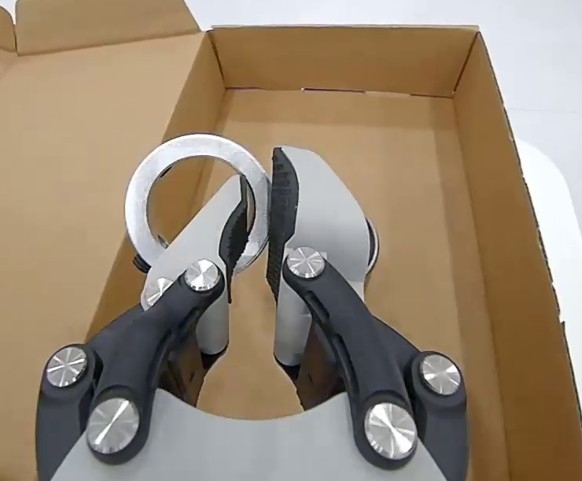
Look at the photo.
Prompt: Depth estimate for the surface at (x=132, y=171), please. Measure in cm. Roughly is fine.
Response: Its depth is about 23 cm.

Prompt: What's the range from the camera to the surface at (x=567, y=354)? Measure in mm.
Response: Roughly 169 mm from the viewpoint.

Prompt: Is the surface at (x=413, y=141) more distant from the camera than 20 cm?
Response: Yes

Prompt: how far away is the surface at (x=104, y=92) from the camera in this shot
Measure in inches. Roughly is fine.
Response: The camera is 11 in from the surface at (x=104, y=92).

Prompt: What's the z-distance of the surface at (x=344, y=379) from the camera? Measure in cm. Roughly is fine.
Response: Estimated at 8 cm.

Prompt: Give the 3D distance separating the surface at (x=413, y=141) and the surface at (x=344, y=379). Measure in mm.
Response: My estimate is 266 mm.

